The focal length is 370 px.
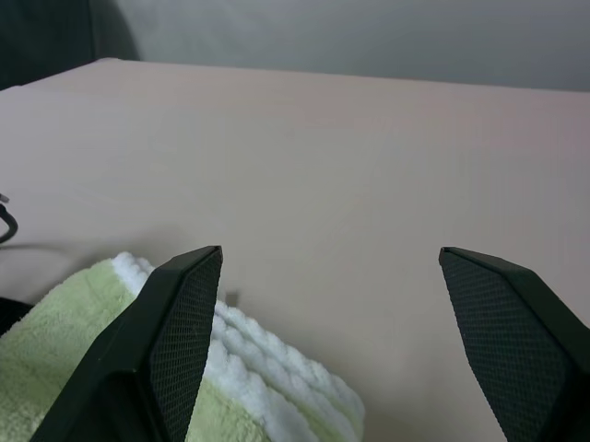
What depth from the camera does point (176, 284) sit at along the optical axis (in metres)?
0.072

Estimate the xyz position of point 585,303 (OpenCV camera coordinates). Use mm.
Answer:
(152, 42, 185)

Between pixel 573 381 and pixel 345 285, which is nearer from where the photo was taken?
pixel 573 381

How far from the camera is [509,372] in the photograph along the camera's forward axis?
0.072 metres

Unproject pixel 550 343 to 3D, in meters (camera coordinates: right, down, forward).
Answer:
(0.044, 0.021, 0.061)

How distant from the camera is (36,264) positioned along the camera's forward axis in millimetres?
242

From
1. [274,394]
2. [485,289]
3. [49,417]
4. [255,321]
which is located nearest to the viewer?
[49,417]

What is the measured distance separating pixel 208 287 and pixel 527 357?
0.227ft

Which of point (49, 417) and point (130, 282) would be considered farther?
point (130, 282)

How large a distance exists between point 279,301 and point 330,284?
0.032 metres

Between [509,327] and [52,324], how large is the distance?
0.592ft

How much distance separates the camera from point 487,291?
0.261 ft

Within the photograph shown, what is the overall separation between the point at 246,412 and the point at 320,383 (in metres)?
0.030

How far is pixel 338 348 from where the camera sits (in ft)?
0.579

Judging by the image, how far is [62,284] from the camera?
183mm

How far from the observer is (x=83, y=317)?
16.9cm

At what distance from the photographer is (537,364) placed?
64 mm

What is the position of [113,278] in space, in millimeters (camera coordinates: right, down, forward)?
(-89, 29, 184)

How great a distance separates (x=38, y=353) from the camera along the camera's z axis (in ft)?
0.510

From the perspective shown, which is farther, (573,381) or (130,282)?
(130,282)

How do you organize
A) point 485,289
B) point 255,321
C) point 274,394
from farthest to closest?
point 255,321 → point 274,394 → point 485,289

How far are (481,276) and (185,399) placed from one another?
0.227ft

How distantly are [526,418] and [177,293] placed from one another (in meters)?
0.069
